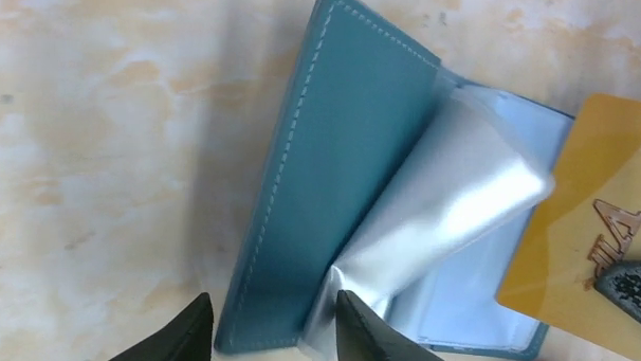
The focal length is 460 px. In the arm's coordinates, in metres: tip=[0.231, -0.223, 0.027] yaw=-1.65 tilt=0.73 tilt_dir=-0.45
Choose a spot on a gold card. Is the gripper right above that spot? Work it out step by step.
Gold card: at (629, 210)
Spot straight below the gripper: (277, 301)
Offset right in the image: about 0.123 m
Offset up in the image: about 0.028 m
Image right, in the arm's axes = (cos(yaw), sin(yaw)) = (cos(-1.65), sin(-1.65)) = (-0.079, -0.997)
Image up, in the arm's axes = (-sin(yaw), cos(yaw)) = (0.997, -0.079)
Move = offset right * image right + offset up * image up = 0.123 * (-0.079, -0.997) + 0.028 * (0.997, -0.079) = (0.018, -0.125) m
Goal = tip + move = (0.231, -0.223) + (0.018, -0.125) = (0.249, -0.348) m
Length of the move = sqrt(0.018^2 + (-0.125)^2) = 0.126 m
Lined up (within 0.02 m)? 0.126 >= 0.02, so no
